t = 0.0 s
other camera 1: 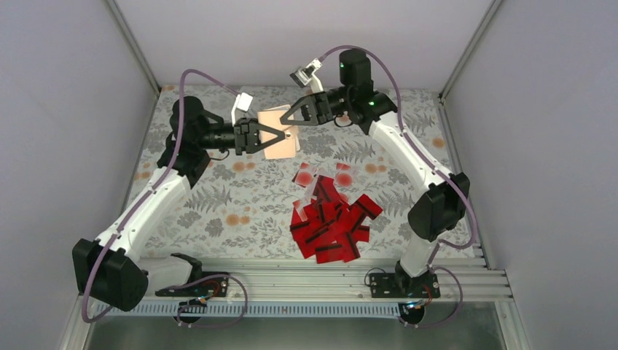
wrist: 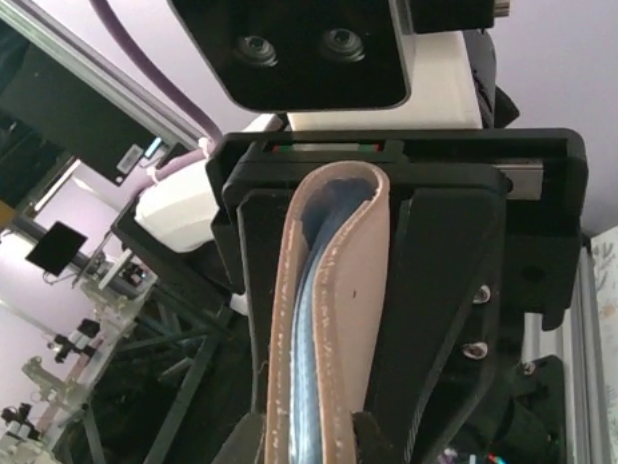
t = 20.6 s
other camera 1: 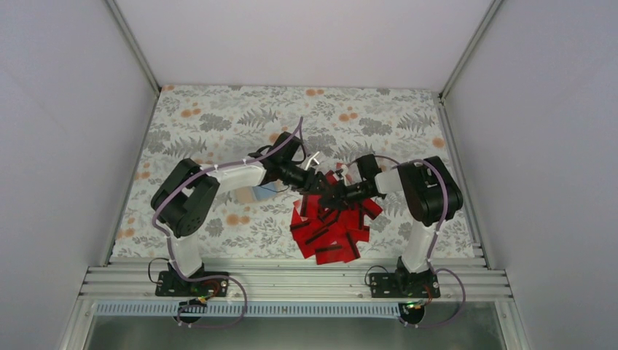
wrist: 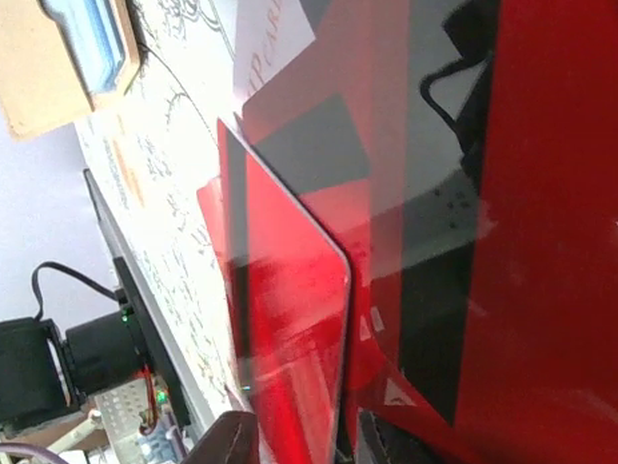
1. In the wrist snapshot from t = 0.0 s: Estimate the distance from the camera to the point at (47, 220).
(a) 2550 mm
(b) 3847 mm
b
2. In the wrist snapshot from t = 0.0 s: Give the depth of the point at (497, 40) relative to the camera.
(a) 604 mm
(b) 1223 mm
a
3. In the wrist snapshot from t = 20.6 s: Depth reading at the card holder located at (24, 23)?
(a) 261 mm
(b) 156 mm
a
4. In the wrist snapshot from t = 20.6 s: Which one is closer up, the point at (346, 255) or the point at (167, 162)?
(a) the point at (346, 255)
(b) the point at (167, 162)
a
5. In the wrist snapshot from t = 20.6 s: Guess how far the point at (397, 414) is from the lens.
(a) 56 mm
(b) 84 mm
b
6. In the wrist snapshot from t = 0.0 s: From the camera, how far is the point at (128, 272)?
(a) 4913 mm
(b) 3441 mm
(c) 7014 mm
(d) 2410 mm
b
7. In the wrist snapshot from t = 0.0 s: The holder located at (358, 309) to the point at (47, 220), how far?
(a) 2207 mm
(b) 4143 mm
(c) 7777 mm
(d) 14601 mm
b
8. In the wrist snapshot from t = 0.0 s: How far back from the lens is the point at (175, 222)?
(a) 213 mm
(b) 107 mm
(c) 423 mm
c
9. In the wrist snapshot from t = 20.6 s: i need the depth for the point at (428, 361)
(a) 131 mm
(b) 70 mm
b
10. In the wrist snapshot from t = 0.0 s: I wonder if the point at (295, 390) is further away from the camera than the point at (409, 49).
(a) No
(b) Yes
a
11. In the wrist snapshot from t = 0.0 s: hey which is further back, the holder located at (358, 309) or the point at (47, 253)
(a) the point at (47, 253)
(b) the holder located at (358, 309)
a
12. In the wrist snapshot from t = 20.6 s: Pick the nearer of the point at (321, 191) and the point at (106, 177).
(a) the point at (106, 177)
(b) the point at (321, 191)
b
